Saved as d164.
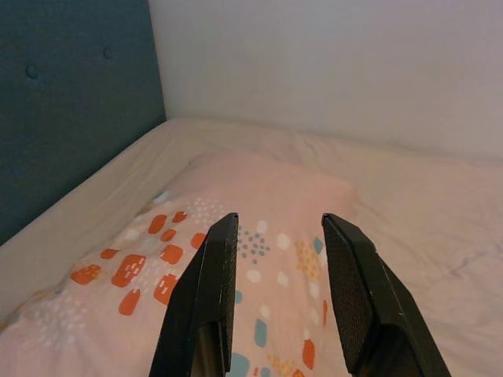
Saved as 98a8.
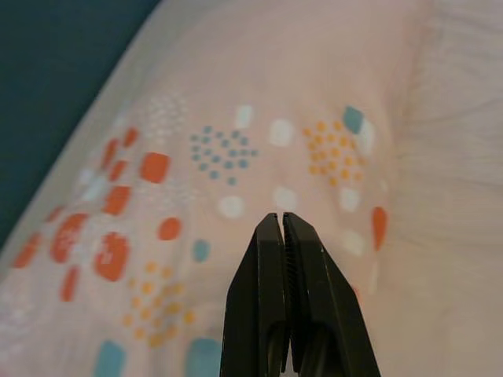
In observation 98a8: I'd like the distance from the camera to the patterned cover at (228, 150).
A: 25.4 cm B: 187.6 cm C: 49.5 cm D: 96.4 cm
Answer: A
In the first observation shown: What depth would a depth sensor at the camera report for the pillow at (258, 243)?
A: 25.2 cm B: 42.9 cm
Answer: B
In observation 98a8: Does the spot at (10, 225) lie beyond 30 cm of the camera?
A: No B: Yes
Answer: B
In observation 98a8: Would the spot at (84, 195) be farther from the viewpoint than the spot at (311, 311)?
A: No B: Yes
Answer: B
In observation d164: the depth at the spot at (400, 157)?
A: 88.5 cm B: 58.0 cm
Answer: A
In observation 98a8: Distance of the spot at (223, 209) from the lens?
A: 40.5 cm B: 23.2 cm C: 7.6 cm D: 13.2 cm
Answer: B
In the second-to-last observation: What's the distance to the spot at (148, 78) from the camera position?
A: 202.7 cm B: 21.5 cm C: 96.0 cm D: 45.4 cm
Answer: C
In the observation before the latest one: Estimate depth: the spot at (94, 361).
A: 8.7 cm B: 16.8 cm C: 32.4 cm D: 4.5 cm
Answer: C
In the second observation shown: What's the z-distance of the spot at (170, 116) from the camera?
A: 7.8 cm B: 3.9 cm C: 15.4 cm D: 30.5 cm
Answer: D
